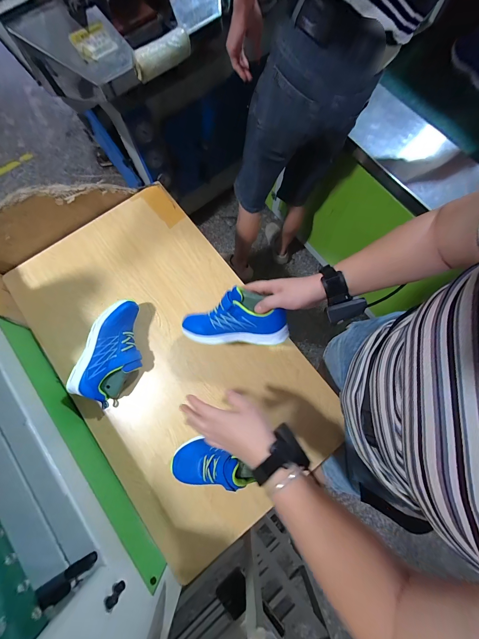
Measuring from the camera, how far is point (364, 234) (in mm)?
1144

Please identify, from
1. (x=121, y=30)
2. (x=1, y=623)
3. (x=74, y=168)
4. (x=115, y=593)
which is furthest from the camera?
(x=74, y=168)

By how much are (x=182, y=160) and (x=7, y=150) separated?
1383 millimetres

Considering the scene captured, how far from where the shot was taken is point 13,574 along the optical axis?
316 millimetres

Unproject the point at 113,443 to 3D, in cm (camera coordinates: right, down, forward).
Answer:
(-27.6, 27.3, 56.1)

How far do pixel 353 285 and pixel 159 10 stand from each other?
898 millimetres

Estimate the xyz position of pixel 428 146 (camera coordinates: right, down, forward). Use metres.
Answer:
(0.611, -0.559, 0.825)

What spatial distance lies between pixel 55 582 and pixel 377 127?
1.29 m

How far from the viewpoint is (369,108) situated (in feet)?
2.71

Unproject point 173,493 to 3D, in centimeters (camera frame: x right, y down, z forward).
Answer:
(-13.5, 35.4, 52.0)

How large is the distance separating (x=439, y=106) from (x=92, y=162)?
1953mm

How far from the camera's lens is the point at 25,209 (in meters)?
0.57

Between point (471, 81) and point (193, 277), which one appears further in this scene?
point (471, 81)

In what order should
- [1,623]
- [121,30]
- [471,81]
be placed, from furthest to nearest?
[471,81] > [121,30] > [1,623]

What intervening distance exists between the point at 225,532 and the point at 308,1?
103.0 cm

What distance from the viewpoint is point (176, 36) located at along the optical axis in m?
0.61

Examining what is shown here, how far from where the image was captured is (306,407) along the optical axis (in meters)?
0.57

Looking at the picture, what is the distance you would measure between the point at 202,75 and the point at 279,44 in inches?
15.32

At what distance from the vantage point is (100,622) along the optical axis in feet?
1.05

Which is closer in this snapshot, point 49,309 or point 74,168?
point 49,309

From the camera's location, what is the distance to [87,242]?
25.93 inches

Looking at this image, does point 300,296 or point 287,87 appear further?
point 287,87

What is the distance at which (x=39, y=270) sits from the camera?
63.8 centimetres
